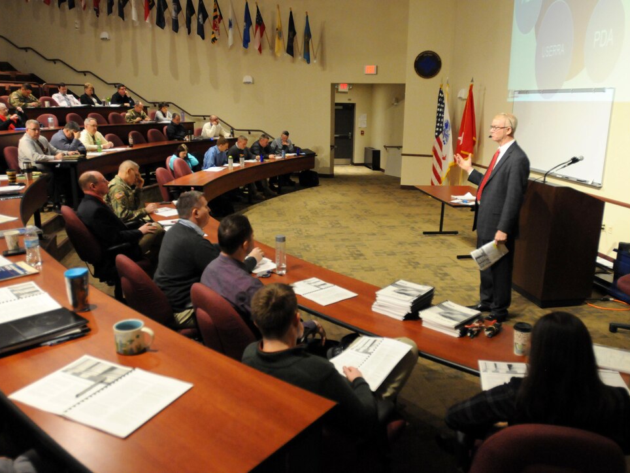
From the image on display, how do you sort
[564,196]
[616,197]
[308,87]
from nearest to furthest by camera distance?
[564,196] → [616,197] → [308,87]

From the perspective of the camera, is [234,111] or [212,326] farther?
[234,111]

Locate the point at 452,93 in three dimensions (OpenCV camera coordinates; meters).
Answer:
(2.81, -2.92, 10.18)

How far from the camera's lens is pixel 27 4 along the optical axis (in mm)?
12541

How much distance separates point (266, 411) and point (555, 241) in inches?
135

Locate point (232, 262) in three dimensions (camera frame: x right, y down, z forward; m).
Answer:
(-0.43, 0.14, 2.61)

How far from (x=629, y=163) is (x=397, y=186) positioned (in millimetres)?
6582

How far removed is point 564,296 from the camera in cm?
434

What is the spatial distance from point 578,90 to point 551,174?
40.2 inches

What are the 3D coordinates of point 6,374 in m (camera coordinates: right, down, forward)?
(-1.08, 0.48, 1.77)

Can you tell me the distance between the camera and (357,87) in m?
14.4

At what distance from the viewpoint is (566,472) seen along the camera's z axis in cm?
128

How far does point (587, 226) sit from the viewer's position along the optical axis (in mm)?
4217

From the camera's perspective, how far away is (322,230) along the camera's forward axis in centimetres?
705

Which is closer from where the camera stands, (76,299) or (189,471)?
(189,471)

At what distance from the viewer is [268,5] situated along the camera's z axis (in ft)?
39.2

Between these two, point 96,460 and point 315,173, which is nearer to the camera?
point 96,460

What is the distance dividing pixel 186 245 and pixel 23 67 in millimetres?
12762

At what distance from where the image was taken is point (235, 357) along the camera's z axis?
2.39 metres

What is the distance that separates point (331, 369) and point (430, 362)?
6.16 feet

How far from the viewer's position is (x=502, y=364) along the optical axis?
2079 mm

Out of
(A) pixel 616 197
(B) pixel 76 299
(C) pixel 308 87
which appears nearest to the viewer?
(B) pixel 76 299

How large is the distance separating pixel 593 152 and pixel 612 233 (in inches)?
35.2
